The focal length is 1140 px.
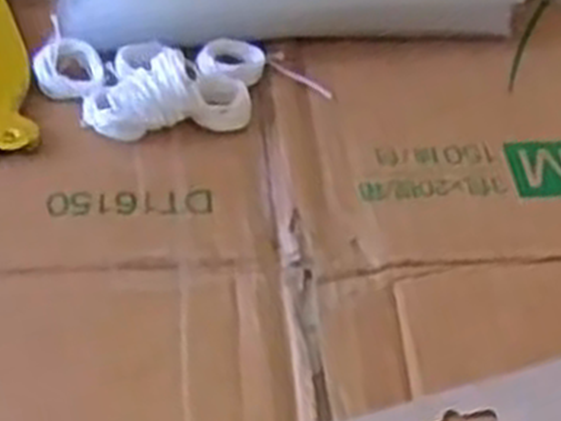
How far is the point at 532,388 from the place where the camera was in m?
0.39

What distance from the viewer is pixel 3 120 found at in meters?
0.48

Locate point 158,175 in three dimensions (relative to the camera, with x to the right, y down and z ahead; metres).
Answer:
(-0.049, -0.014, 0.465)

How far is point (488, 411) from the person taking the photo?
15.26 inches

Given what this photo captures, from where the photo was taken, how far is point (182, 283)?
42.5 cm

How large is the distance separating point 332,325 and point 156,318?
2.50 inches

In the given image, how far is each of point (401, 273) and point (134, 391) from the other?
0.11 m

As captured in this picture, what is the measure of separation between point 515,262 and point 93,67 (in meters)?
0.20

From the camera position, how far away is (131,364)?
0.40m

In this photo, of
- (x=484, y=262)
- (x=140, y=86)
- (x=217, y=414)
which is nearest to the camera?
(x=217, y=414)

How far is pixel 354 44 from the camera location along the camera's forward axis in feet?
1.74

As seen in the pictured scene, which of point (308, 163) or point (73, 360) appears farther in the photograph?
point (308, 163)

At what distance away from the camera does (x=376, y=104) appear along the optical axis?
0.50 metres

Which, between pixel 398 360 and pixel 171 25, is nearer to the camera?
pixel 398 360

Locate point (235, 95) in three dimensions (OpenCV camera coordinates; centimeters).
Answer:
(-1.9, -4.9, 49.3)

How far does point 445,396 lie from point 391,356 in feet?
0.08

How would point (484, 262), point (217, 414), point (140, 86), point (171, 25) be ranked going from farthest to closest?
point (171, 25) > point (140, 86) > point (484, 262) > point (217, 414)

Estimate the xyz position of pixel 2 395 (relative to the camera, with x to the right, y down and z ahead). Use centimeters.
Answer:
(-9.4, 6.2, 39.1)

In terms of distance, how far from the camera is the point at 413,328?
0.41 meters

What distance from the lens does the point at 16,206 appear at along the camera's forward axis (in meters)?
0.45

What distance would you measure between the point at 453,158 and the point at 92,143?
0.15 m

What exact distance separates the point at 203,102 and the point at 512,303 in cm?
15.9

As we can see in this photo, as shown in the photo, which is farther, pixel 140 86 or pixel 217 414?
pixel 140 86
